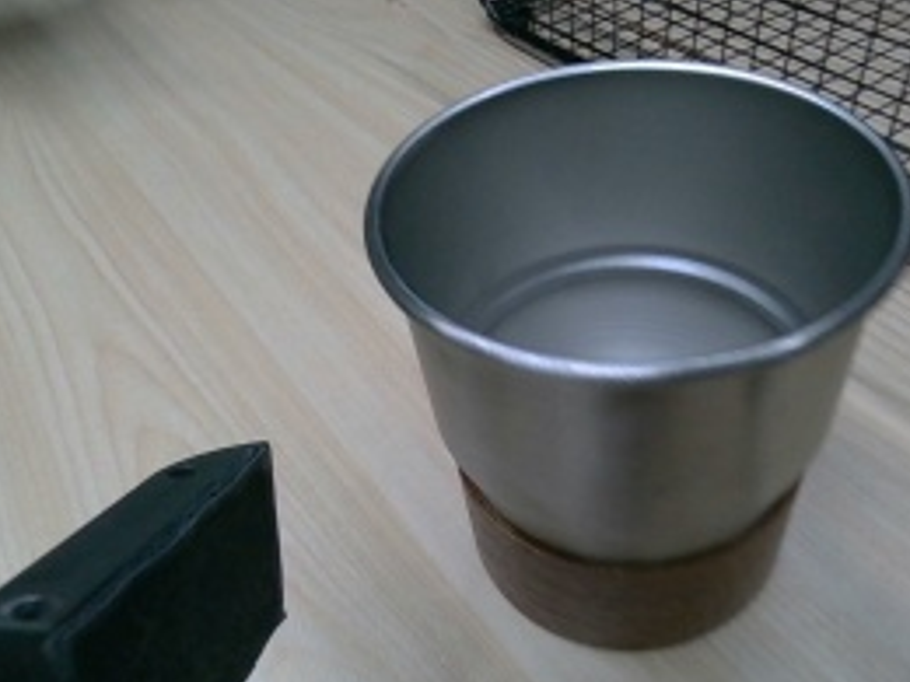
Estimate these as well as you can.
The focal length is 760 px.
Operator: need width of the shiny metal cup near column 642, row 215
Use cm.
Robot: Something like 7.5cm.
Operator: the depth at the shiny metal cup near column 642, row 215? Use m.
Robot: I'd say 0.153m.
